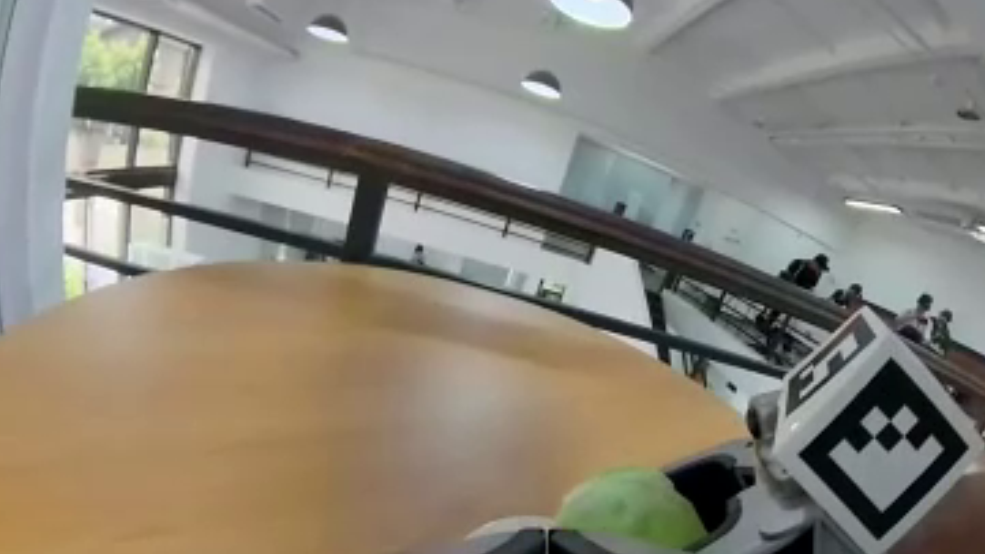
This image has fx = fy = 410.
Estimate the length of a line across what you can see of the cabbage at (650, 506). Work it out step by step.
Real span ≈ 7.1 cm
Edge pixels: (567, 494), (697, 514)
Span in pixels = √((697 - 567)² + (514 - 494)²) = 132 px
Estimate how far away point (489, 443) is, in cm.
38.7
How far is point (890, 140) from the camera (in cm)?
437.0
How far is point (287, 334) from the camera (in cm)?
44.4
